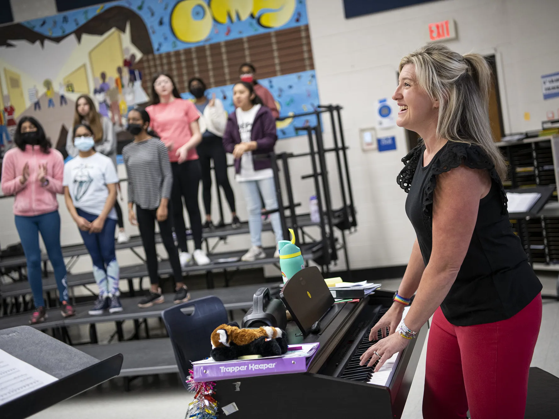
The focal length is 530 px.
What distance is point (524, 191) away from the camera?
433cm

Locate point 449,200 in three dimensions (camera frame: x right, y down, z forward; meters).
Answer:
(0.41, -0.02, 1.29)

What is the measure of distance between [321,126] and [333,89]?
1.35 feet

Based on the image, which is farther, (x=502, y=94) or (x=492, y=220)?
(x=502, y=94)

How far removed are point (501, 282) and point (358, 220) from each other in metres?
4.52

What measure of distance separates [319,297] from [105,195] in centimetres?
291

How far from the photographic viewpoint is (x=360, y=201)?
581cm

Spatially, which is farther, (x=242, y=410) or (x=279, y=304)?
(x=279, y=304)

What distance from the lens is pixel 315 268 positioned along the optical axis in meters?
1.80

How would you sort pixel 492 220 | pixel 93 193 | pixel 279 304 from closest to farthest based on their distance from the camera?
pixel 492 220 → pixel 279 304 → pixel 93 193

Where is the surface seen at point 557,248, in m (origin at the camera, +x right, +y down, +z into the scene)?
(2.52, 0.36, 4.82)

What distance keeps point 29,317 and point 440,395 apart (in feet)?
13.1

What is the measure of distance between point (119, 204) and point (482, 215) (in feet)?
17.4

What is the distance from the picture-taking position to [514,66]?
5.18 metres

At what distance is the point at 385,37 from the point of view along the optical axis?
5477 mm

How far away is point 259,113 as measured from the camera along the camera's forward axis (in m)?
4.48

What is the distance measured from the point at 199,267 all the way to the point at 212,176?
1790 mm

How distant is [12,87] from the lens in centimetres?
639

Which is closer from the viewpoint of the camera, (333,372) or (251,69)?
(333,372)

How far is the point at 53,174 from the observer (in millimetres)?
4375

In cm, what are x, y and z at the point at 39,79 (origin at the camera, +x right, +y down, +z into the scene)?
(-287, -155, 634)

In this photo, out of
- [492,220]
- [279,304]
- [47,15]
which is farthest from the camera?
[47,15]

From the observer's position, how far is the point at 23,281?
586cm
